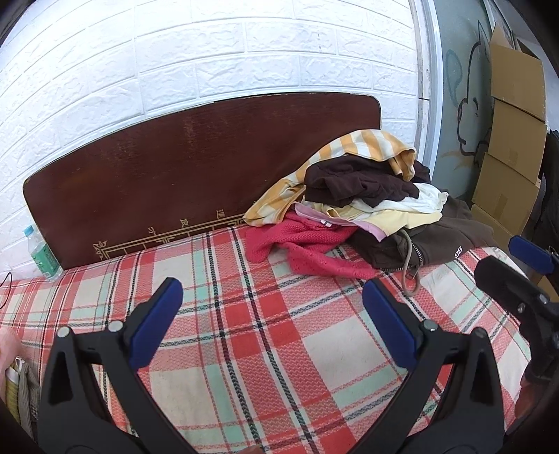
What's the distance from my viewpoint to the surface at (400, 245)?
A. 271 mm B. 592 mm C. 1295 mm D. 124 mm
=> A
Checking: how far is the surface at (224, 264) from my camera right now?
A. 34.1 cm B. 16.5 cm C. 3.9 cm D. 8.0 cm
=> A
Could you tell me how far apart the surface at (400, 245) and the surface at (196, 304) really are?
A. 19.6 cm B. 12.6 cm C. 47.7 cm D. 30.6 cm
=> D
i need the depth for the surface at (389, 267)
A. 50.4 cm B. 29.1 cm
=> B
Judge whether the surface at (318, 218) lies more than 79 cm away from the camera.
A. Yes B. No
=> B
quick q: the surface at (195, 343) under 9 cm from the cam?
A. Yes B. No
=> B
